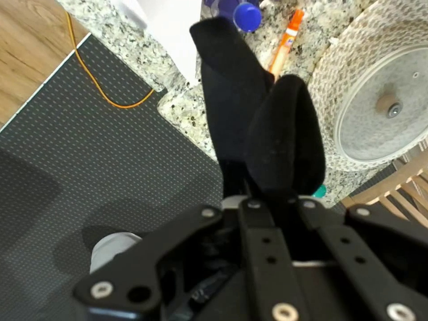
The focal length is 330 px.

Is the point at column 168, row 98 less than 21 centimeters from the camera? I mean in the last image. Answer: no
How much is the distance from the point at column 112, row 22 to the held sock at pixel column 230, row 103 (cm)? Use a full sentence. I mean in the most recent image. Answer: The estimated distance from the held sock at pixel column 230, row 103 to the point at column 112, row 22 is 44.5 centimeters.
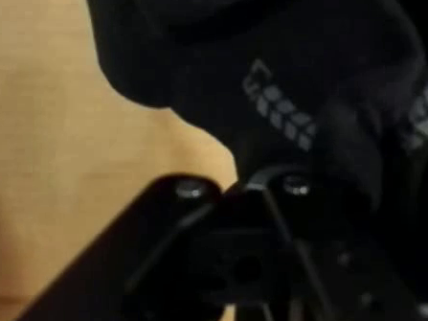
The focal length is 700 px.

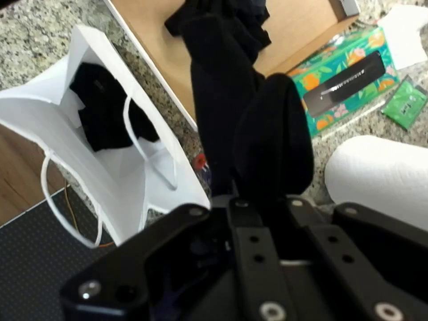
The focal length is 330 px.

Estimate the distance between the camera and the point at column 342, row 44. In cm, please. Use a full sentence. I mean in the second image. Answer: The distance from the camera to the point at column 342, row 44 is 13.1 centimeters.
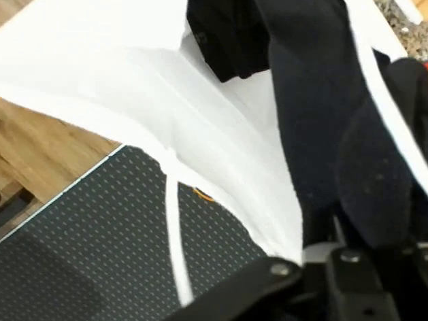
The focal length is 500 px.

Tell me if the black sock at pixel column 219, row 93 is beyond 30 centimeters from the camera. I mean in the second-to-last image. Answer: no
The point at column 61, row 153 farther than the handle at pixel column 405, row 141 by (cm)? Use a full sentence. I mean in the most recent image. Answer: The distance from the camera to the point at column 61, row 153 exceeds that to the handle at pixel column 405, row 141 by 138.8 centimeters.
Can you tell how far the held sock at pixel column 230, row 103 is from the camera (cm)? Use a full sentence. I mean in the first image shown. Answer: The distance between the lens and the held sock at pixel column 230, row 103 is 15.8 centimeters.
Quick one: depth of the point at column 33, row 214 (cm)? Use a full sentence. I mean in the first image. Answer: From the lens, the point at column 33, row 214 is about 172.5 centimeters away.
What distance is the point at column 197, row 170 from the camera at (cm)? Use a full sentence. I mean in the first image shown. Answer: From where the picture was taken, the point at column 197, row 170 is about 186.9 centimeters away.
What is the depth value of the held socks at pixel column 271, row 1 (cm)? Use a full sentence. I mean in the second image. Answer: The range from the camera to the held socks at pixel column 271, row 1 is 13.4 centimeters.
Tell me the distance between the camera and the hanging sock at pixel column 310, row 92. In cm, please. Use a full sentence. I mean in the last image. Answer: Judging by eye, the hanging sock at pixel column 310, row 92 is 15.4 centimeters from the camera.
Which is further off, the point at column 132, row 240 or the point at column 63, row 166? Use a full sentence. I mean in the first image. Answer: Comparing the point at column 63, row 166 and the point at column 132, row 240, the more distant object is the point at column 132, row 240.
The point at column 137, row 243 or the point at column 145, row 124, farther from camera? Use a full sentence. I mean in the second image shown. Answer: Out of the point at column 137, row 243 and the point at column 145, row 124, the one further from the camera is the point at column 145, row 124.
